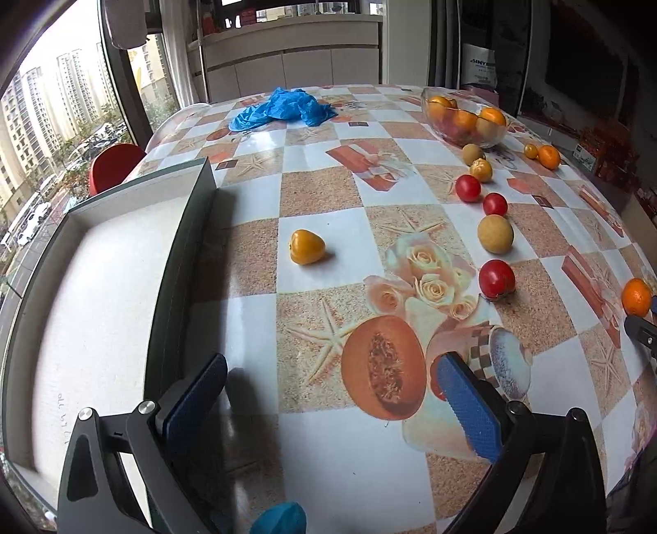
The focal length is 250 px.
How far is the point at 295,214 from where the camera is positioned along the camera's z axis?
0.600 feet

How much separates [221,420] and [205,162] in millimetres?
188

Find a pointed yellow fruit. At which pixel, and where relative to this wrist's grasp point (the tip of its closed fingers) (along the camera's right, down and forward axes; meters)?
[306,247], offset (-0.014, -0.053, 0.012)

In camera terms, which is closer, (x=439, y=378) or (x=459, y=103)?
(x=439, y=378)

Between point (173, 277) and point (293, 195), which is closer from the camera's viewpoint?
point (173, 277)

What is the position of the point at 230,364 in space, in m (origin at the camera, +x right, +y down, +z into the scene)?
(-0.052, 0.043, 0.118)

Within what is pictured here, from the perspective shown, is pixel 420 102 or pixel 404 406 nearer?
pixel 404 406

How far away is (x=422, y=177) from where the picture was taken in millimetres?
208

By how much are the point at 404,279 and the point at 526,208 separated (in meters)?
0.163

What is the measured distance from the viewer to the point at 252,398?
0.352 feet

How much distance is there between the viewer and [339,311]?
13.3cm

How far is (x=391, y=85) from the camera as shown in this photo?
18.55 inches

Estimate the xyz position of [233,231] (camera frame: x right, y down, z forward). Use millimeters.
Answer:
(-73, -37, 177)

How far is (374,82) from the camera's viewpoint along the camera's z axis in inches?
47.84

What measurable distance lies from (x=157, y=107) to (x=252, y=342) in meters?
1.835

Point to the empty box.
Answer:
[103,296]

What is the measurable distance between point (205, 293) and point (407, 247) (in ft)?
0.431

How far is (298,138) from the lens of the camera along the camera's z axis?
0.889 ft

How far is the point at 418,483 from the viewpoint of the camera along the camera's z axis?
8.0 cm
